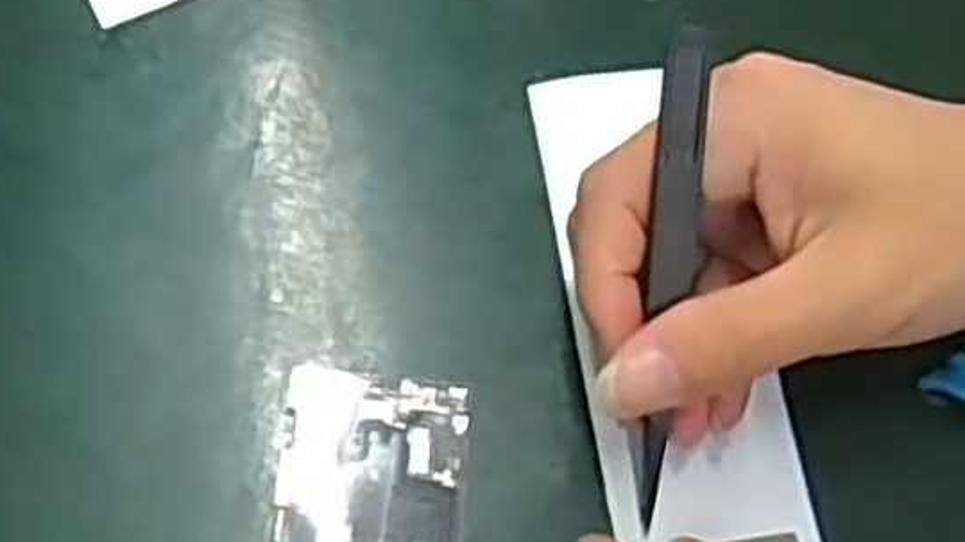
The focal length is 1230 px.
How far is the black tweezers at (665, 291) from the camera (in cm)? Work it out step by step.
Edge pixels: (697, 32), (645, 532)
True size across the line of sight ~ 11.2 cm
Size in pixels = sqrt((697 - 645)**2 + (532 - 32)**2) = 503 px
Depth = focal length * true size / size in pixels = 1230 * 11.2 / 503 = 27.4 cm
